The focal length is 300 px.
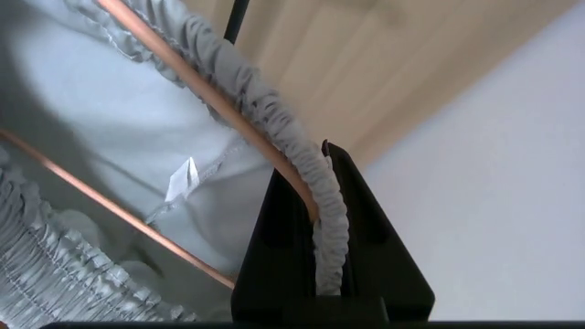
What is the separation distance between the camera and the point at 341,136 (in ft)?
3.855
